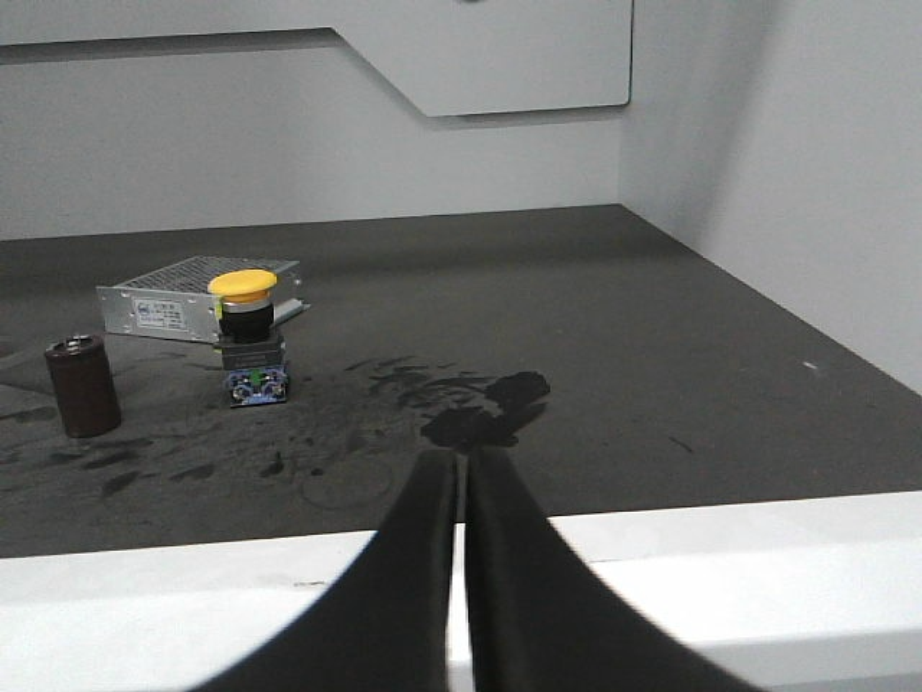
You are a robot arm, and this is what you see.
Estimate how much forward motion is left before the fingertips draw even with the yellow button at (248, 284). Around 293 mm
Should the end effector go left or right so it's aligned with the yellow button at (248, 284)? Left
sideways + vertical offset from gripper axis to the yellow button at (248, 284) 119 mm to the left, 57 mm down
